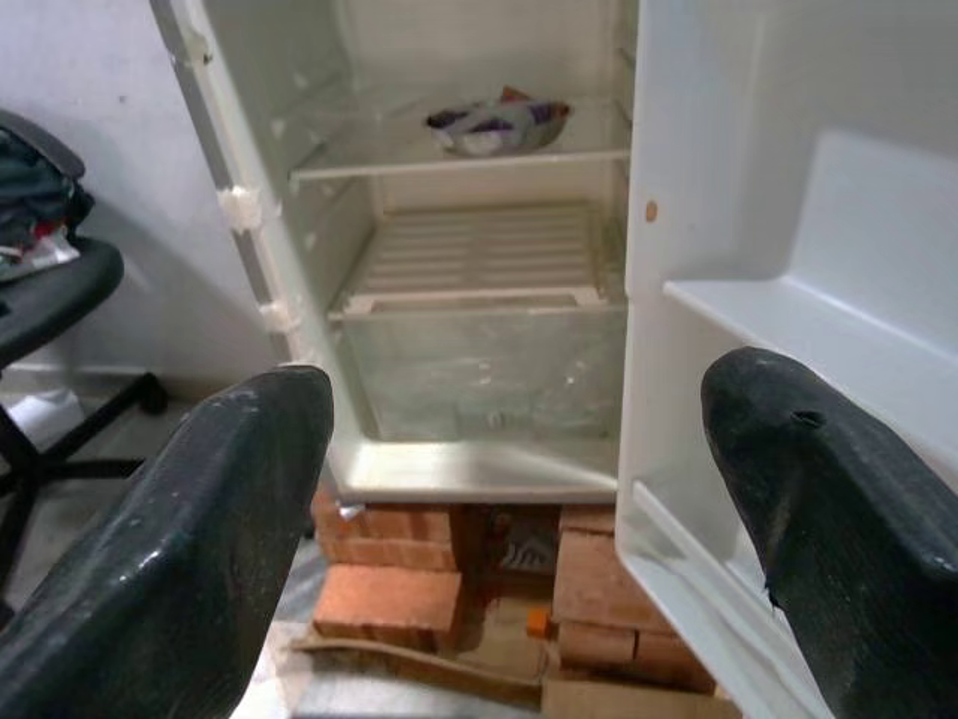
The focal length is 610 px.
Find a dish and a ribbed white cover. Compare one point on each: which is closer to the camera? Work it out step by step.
Dish: at (496, 122), depth ≈ 62.7 cm
Ribbed white cover: at (481, 256), depth ≈ 79.7 cm
Comparison: 62.7 < 79.7
Closer: dish
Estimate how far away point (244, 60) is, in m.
0.560
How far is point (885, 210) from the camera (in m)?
0.343
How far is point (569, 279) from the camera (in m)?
0.727
